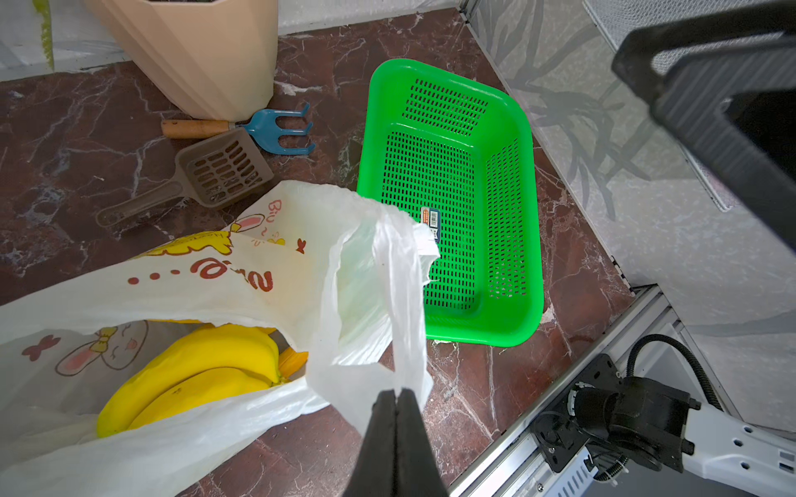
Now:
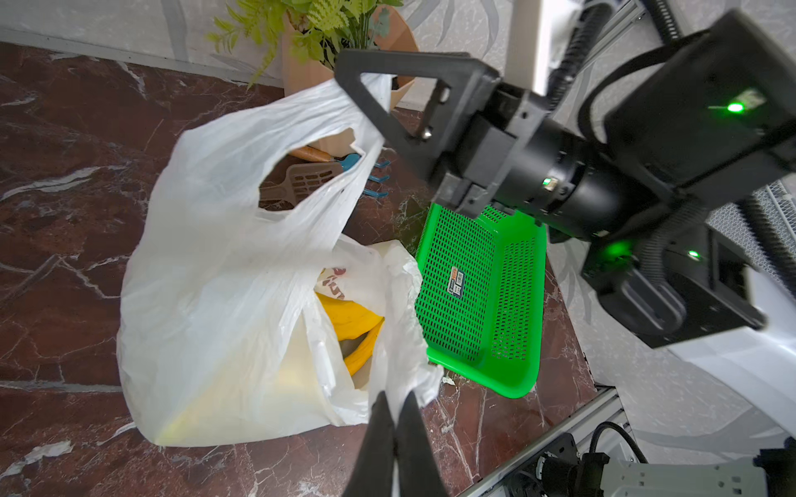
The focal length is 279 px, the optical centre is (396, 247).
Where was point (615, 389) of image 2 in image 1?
[657, 286]
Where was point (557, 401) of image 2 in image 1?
[584, 322]
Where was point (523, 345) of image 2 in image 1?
[521, 276]
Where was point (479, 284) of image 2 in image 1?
[461, 218]
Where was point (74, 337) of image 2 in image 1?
out of view
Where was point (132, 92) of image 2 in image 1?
out of view
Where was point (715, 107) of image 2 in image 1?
moved
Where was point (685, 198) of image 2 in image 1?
moved
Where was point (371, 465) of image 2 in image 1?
on the gripper
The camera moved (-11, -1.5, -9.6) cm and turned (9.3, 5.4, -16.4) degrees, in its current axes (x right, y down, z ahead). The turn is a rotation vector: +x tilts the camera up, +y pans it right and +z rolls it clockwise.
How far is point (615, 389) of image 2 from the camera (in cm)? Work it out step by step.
Match in image 1: (657, 286)
Lens distortion: small, but non-square pixels can throw off triangulation
Estimated depth ≈ 68.1 cm
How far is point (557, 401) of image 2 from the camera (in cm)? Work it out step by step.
Match in image 1: (584, 322)
Lens distortion: small, but non-square pixels can throw off triangulation
Estimated depth ≈ 59.1 cm
